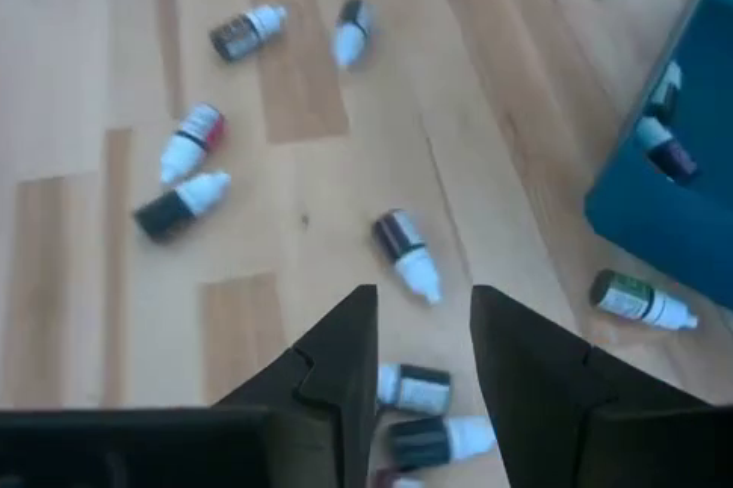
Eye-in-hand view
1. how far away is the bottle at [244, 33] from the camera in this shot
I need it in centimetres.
29 cm
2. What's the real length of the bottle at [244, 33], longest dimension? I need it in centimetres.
5 cm
